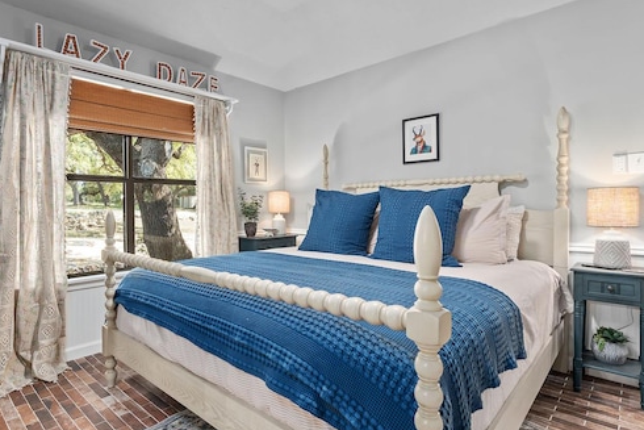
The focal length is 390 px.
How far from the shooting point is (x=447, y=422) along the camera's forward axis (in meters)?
1.06

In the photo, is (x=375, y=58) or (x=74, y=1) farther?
(x=375, y=58)

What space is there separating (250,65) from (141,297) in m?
2.74

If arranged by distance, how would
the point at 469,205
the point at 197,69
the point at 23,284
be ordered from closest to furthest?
the point at 23,284
the point at 469,205
the point at 197,69

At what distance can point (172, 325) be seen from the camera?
1.79 meters

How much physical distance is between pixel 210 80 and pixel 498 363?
132 inches

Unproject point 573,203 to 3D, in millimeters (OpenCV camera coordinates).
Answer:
(1705, -81, 2840)

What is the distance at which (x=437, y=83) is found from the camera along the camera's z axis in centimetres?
343

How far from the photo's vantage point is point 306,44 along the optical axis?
12.2ft

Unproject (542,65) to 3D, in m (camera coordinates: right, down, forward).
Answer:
(1.56, -1.07, 2.95)

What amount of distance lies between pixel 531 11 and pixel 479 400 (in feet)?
9.26

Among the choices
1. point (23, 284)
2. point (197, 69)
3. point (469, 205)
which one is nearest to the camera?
point (23, 284)

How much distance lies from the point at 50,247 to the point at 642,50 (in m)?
4.07

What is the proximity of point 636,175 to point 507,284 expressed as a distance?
1.34 metres

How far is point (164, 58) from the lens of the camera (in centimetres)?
339

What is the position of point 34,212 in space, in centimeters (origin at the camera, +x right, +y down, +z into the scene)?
(-198, -2, 250)

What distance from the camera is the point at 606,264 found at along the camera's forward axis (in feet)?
8.25

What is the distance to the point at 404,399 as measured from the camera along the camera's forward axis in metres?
1.06

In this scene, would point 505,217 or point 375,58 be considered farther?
point 375,58

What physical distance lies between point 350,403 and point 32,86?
2822mm

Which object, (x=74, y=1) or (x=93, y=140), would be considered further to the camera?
(x=93, y=140)

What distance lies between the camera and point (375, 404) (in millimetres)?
1103

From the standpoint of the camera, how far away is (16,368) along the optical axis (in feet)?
7.84
